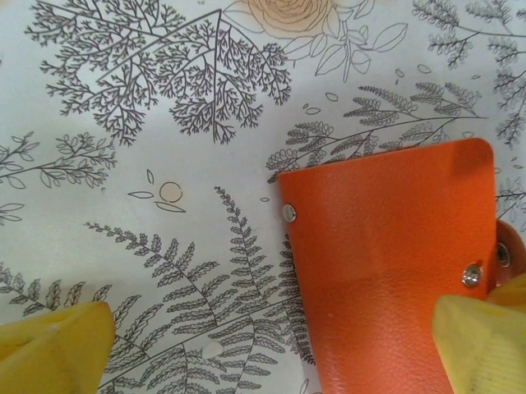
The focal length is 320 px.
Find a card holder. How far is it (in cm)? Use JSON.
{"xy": [393, 231], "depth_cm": 11.1}
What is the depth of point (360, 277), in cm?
11.1
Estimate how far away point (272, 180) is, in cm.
12.0
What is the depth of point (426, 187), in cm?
11.2
